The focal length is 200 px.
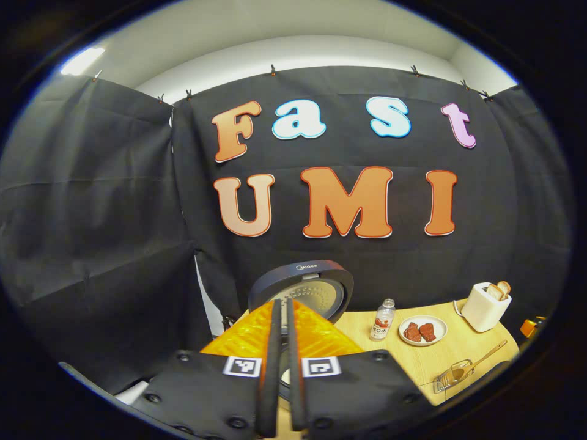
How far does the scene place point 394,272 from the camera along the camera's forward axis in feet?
2.400

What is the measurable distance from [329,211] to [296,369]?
73.3cm

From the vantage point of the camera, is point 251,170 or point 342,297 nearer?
point 342,297

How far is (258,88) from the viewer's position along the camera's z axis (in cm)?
78.0

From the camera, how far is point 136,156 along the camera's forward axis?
0.662 metres

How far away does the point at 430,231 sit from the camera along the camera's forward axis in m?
0.677

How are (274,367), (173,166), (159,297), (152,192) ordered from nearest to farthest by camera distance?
(274,367), (159,297), (152,192), (173,166)

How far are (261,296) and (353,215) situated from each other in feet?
1.805

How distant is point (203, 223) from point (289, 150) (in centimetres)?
62.4

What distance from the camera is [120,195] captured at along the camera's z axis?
0.570m

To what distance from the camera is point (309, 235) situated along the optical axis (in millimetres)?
804

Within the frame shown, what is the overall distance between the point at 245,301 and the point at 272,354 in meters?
1.149

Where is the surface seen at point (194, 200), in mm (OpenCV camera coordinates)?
(-537, -121, 958)

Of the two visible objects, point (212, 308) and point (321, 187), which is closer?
point (321, 187)

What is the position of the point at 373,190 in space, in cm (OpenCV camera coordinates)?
(31.6, -12.9, 71.4)

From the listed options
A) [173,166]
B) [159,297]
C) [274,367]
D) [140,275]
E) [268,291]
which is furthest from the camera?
[173,166]

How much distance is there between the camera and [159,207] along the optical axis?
2.618 ft

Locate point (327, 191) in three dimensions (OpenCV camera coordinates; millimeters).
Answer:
(135, -127, 755)

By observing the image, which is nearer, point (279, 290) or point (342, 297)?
point (279, 290)

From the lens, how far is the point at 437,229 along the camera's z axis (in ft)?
2.189

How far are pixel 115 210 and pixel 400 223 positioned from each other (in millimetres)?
1161

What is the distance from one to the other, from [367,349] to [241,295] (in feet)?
2.674

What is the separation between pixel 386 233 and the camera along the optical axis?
0.726 metres
